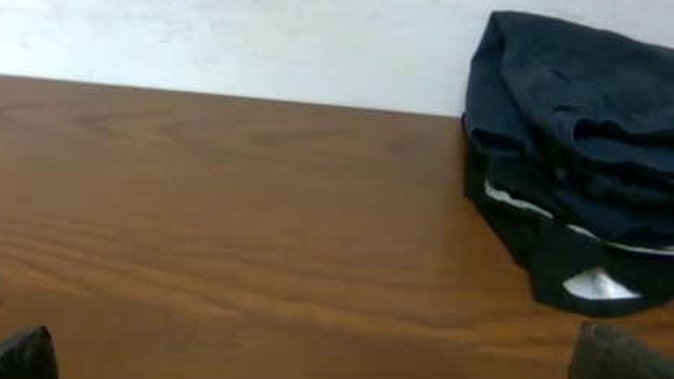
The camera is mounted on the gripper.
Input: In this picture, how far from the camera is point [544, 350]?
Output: 32.5 centimetres
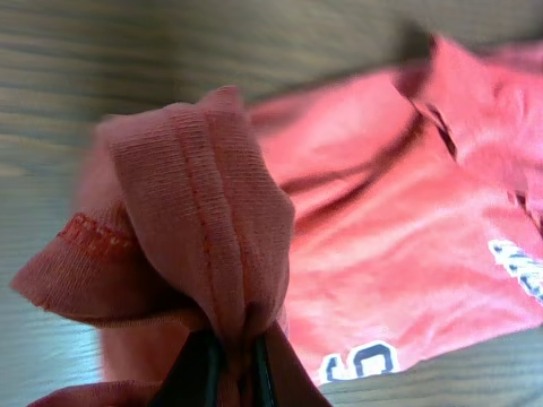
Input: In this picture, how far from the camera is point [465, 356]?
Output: 27.9 centimetres
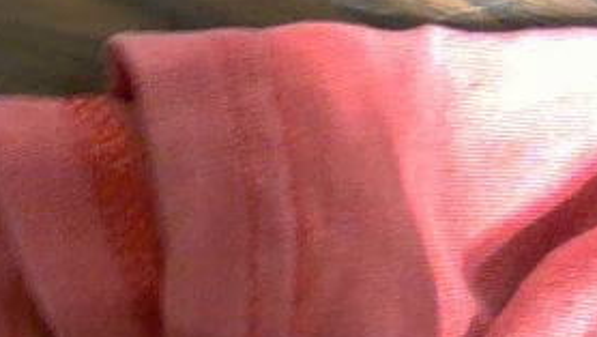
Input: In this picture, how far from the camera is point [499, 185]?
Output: 13.7 centimetres
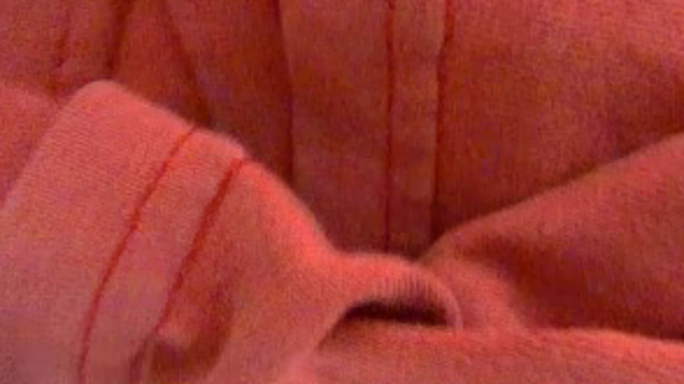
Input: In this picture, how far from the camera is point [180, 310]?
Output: 8.2 centimetres
